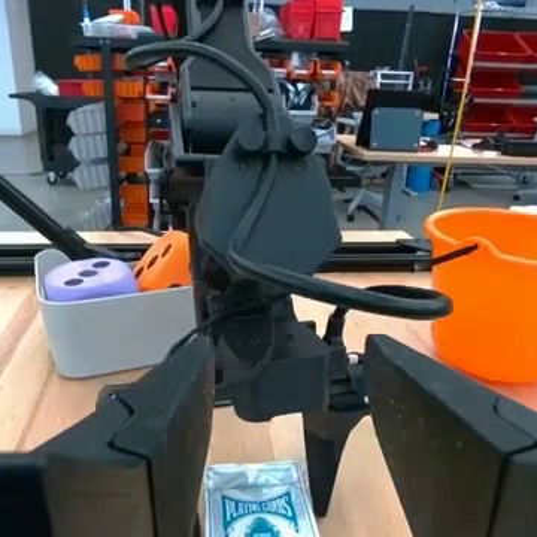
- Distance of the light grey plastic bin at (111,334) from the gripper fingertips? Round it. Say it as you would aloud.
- thirty-four centimetres
